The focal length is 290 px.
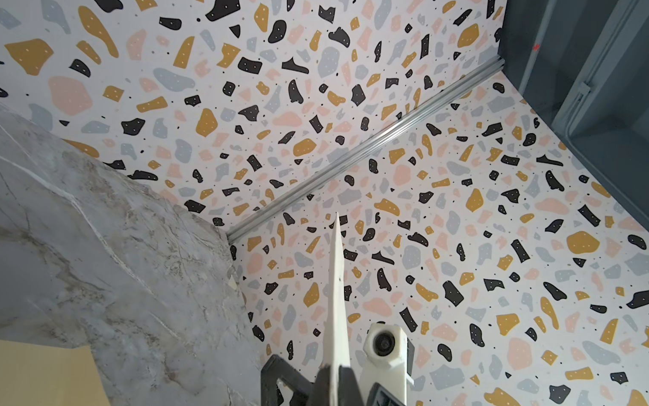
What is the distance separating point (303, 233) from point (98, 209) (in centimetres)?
48.1

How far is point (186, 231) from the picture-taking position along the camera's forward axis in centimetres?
68.4

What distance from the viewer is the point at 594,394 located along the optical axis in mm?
523

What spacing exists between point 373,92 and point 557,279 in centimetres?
60.5

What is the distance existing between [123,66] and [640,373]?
108.3 centimetres

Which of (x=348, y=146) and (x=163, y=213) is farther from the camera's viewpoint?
(x=348, y=146)

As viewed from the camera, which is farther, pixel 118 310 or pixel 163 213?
pixel 163 213

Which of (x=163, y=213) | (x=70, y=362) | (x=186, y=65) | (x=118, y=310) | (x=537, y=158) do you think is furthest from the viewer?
(x=537, y=158)

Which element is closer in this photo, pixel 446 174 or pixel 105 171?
pixel 105 171

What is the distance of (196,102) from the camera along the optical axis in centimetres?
58.5

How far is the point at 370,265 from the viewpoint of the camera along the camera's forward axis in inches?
29.89

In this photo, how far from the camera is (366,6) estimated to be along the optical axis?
1.922 feet

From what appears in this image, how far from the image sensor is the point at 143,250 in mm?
530

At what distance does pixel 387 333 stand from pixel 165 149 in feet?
1.90

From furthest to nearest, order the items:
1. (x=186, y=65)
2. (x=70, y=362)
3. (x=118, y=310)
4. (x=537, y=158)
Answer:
(x=537, y=158) > (x=186, y=65) > (x=118, y=310) > (x=70, y=362)

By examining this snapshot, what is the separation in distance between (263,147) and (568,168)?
0.78 m

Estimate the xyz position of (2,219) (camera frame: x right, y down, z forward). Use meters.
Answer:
(-0.378, 0.018, 0.357)

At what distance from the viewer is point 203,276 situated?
648mm

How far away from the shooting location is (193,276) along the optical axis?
620mm

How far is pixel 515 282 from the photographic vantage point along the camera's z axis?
64.5 cm

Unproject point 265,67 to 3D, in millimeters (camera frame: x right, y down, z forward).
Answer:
(-115, -246, 591)

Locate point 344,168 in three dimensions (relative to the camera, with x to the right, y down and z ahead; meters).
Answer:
(0.064, -0.093, 0.888)

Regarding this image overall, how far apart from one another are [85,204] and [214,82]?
289 millimetres
